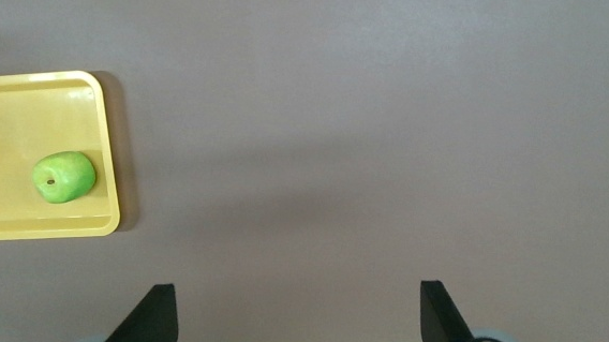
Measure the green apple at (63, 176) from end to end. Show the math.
Real size ≈ 7.6 cm
Edge pixels: (54, 153), (73, 199)
Apparent size = sqrt((73 - 54)^2 + (199 - 153)^2) = 50 px
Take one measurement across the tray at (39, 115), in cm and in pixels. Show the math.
Real size ≈ 26.5 cm
Edge pixels: (44, 73), (50, 237)
Apparent size = sqrt((50 - 44)^2 + (237 - 73)^2) = 164 px
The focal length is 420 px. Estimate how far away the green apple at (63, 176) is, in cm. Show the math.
Depth = focal length * real size / apparent size = 420 * 7.6 / 50 = 63.8 cm
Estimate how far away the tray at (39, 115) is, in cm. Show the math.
Depth = focal length * real size / apparent size = 420 * 26.5 / 164 = 67.9 cm
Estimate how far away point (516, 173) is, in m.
0.626
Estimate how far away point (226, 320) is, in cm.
70.2
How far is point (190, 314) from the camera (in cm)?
70.6
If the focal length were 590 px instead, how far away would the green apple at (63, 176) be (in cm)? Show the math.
Depth = focal length * real size / apparent size = 590 * 7.6 / 50 = 89.7 cm
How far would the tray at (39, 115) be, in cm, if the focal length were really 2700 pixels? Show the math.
Depth = focal length * real size / apparent size = 2700 * 26.5 / 164 = 436.3 cm
